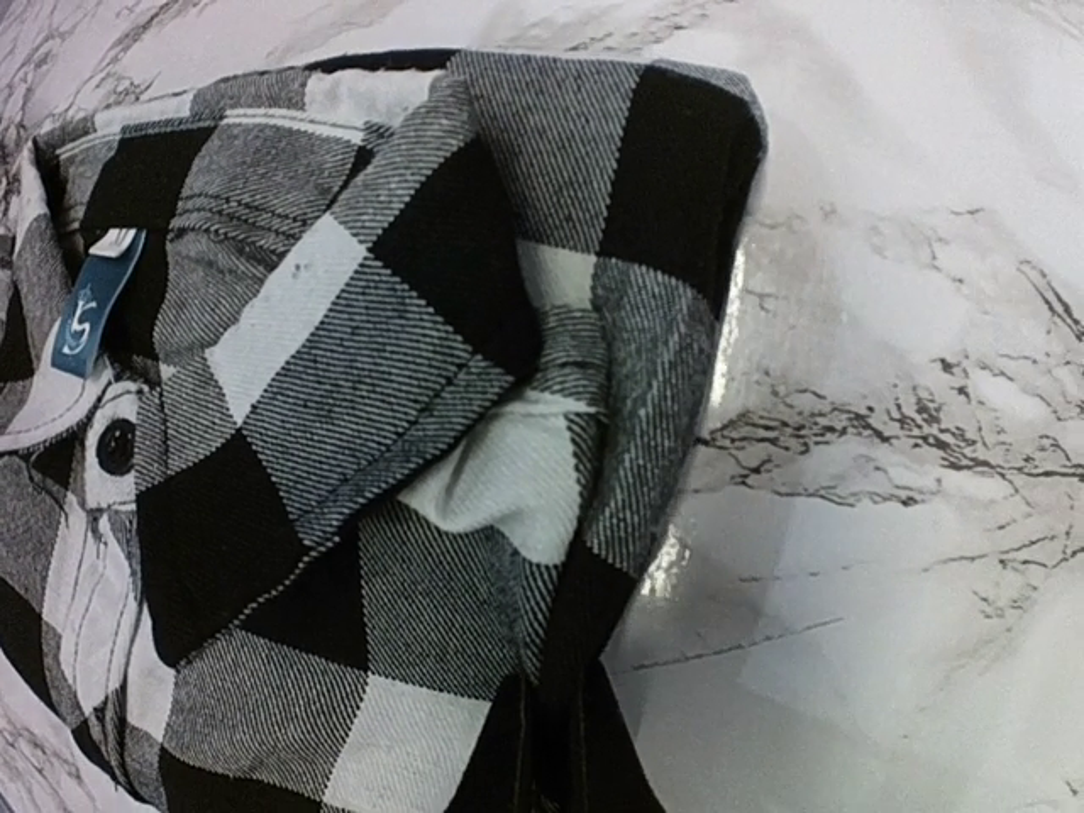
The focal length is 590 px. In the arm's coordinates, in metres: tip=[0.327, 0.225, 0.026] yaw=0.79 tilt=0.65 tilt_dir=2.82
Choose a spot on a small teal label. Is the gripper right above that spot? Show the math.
Small teal label: pixel (104, 278)
Spot straight below the gripper: (559, 669)
Gap right in the picture ≈ -0.091 m
Gap up in the picture ≈ 0.082 m
Picture right, in the arm's axes = (cos(yaw), sin(yaw)) = (cos(0.79), sin(0.79)) = (0.704, 0.710)
Picture up, in the arm's axes = (-sin(yaw), cos(yaw)) = (-0.710, 0.704)
Move = gap right × picture right + gap up × picture up = -0.091 × (0.704, 0.710) + 0.082 × (-0.710, 0.704) = (-0.122, -0.007) m
Goal = tip + move = (0.327, 0.225) + (-0.122, -0.007) = (0.205, 0.218) m
Distance to move = √((-0.122)² + (-0.007)²) = 0.122 m
Lined up (within 0.02 m)? 0.122 ≥ 0.02, so no
